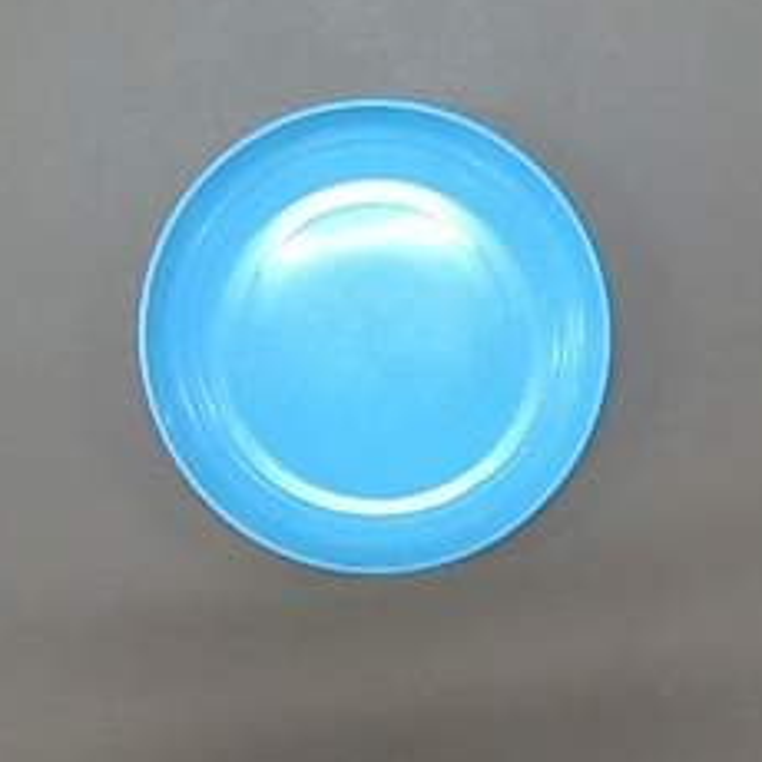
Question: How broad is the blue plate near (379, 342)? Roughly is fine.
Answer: It's about 20 centimeters across.

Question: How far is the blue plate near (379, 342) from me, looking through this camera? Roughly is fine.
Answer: I'd estimate 56 centimeters.

